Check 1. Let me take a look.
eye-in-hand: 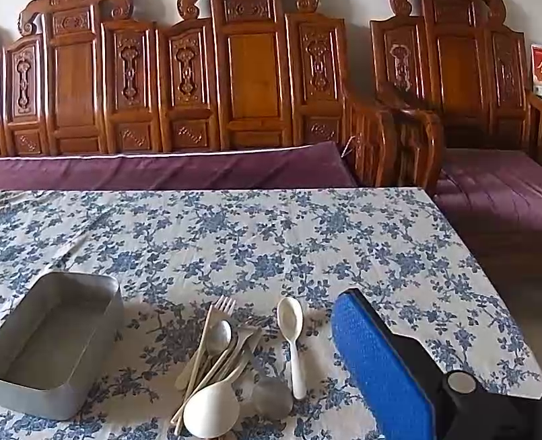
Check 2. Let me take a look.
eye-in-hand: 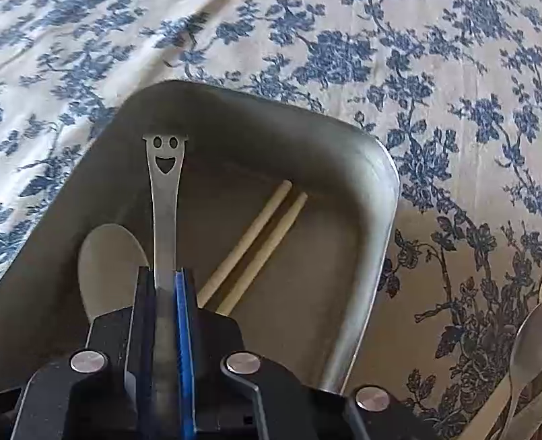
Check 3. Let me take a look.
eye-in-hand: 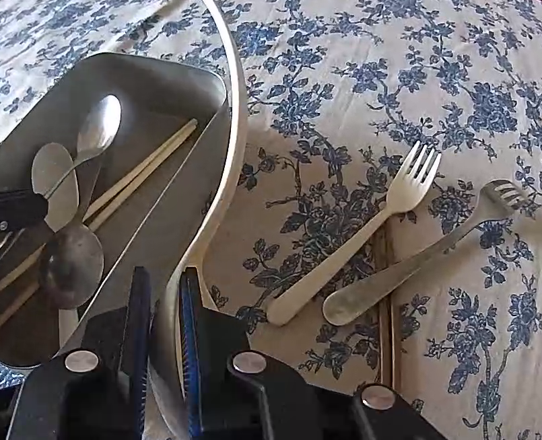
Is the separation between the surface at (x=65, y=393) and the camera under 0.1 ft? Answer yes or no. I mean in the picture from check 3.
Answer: No.
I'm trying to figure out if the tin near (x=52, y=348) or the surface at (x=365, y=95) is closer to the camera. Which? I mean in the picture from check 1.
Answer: The tin near (x=52, y=348).
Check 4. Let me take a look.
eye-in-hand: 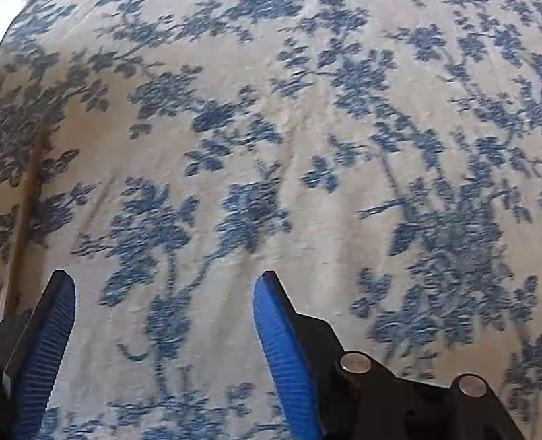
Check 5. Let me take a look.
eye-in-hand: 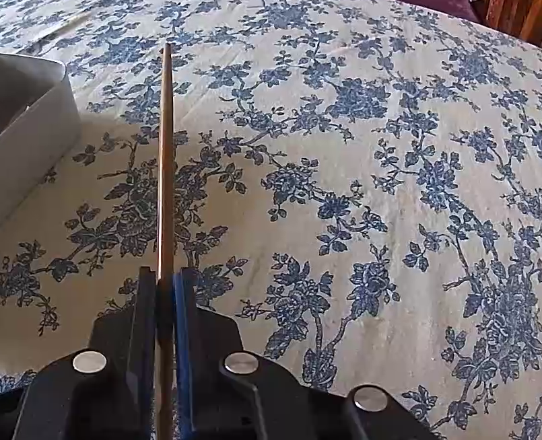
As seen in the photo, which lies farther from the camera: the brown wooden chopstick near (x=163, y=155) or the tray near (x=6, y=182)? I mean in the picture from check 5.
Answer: The tray.
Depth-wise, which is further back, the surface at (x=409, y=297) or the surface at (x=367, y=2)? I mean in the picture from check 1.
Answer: The surface at (x=367, y=2).
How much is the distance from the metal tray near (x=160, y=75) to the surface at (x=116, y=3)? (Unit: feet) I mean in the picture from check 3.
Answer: 0.7 ft.
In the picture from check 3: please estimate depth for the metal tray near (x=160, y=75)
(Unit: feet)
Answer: 0.9 ft.
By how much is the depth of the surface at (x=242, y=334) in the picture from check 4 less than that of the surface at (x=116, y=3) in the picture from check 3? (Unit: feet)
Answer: 0.8 ft.
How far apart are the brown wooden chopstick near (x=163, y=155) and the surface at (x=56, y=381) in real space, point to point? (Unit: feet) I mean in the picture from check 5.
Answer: 0.3 ft.
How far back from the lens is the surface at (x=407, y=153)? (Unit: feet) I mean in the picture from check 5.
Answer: 1.0 ft.
